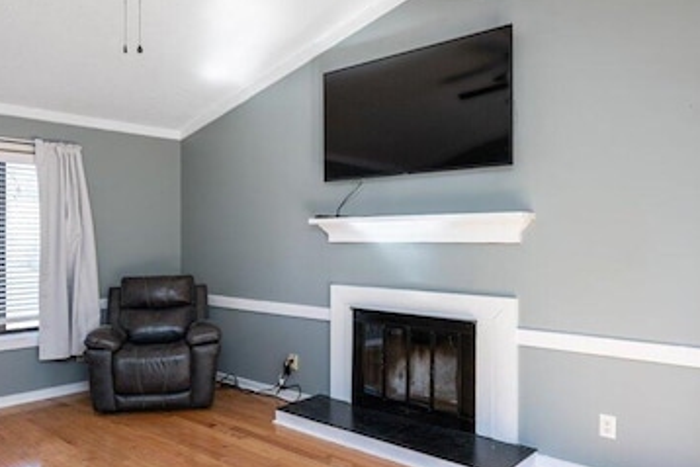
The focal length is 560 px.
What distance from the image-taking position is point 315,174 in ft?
14.3

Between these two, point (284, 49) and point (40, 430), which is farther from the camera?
point (284, 49)

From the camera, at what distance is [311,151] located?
4374 millimetres

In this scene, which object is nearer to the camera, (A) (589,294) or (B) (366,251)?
(A) (589,294)

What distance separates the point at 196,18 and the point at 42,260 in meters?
2.27

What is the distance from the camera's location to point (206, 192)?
17.0ft

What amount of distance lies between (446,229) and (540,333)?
2.64 ft

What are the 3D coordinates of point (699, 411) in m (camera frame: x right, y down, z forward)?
(1.64, 0.85, 2.89)

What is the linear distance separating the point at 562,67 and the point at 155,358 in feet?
10.8

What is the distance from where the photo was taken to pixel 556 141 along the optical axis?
3.29 m

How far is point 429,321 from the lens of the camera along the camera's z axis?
3660mm

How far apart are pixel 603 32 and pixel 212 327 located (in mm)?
3231

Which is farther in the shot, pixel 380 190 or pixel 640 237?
pixel 380 190

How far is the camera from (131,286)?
4553 millimetres

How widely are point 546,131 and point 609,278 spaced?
87 cm

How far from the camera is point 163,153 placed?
5287 millimetres

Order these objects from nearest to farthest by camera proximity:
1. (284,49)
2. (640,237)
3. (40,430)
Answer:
1. (640,237)
2. (40,430)
3. (284,49)

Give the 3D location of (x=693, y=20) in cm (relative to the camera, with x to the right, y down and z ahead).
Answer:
(164, -103, 293)

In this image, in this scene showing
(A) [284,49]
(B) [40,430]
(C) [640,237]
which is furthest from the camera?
(A) [284,49]

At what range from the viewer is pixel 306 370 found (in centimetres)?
438

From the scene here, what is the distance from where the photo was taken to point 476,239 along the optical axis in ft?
11.6

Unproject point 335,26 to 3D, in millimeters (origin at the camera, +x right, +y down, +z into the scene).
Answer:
(-126, -1531, 4156)

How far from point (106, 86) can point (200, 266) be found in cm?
185
